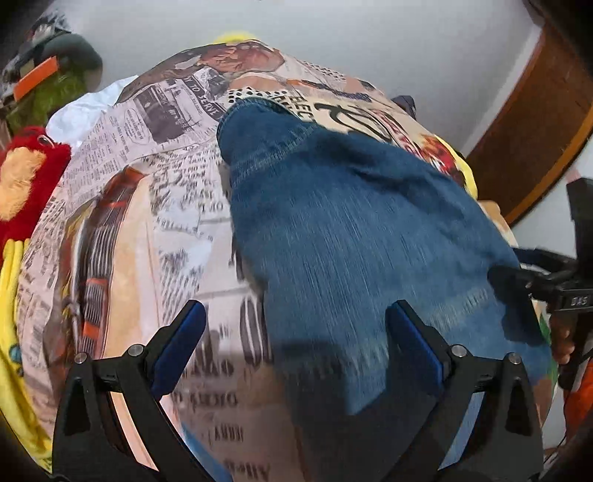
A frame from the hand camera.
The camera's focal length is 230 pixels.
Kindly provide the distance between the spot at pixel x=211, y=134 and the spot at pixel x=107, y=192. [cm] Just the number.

18

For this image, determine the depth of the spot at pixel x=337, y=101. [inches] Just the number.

13

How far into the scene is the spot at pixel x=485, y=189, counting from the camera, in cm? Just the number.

144

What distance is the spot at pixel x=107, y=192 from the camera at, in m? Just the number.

0.19

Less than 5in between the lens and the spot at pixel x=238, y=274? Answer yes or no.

No.

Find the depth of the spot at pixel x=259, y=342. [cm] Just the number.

17

